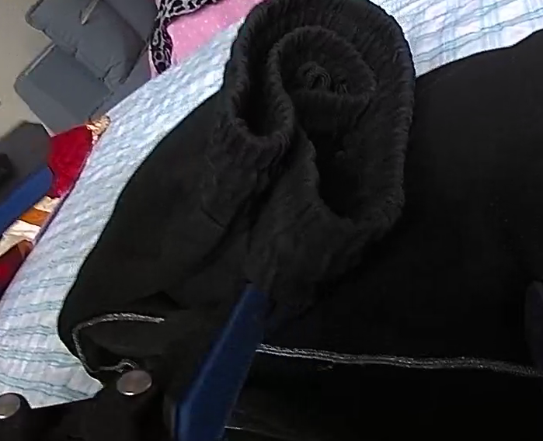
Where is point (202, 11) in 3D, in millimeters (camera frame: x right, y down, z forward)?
(-195, -514, 1123)

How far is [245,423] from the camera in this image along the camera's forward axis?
0.569ft

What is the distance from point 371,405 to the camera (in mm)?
144

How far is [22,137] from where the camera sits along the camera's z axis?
165 mm

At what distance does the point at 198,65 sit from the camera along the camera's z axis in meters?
0.746

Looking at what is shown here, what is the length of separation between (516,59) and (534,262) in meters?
0.100

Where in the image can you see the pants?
[473, 154]

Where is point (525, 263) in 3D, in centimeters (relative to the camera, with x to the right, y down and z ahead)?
(7.9, 1.5, 13.7)

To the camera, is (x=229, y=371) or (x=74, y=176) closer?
(x=229, y=371)

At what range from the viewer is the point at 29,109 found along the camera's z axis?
60.74 inches

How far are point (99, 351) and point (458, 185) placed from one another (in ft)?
0.674

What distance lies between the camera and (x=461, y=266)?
15.1 cm

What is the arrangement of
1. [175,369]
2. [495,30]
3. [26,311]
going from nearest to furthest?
[175,369] → [495,30] → [26,311]

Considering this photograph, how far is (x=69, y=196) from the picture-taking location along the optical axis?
2.705 ft

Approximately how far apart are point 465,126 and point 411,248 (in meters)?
0.057

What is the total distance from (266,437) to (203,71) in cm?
63.3

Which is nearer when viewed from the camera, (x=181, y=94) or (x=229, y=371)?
(x=229, y=371)

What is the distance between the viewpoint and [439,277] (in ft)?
0.506
